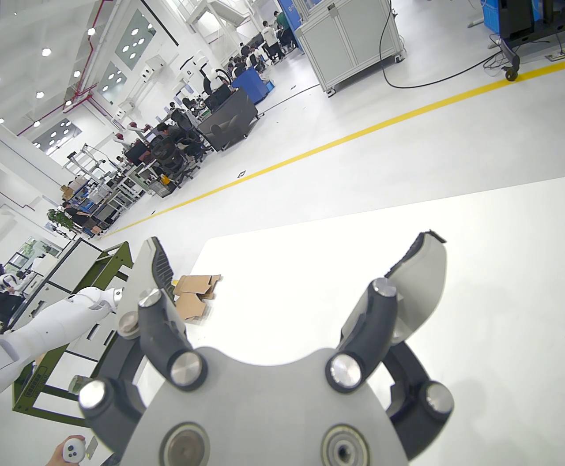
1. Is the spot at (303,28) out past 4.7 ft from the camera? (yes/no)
Yes
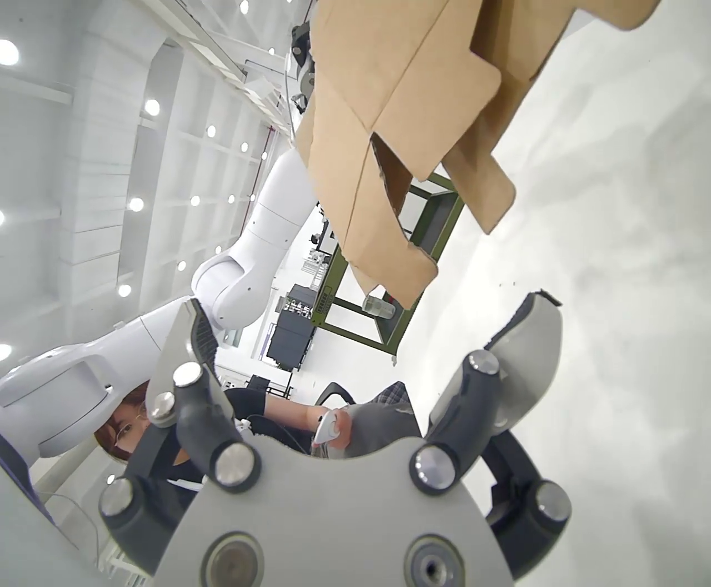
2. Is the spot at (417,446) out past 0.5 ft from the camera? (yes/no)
No
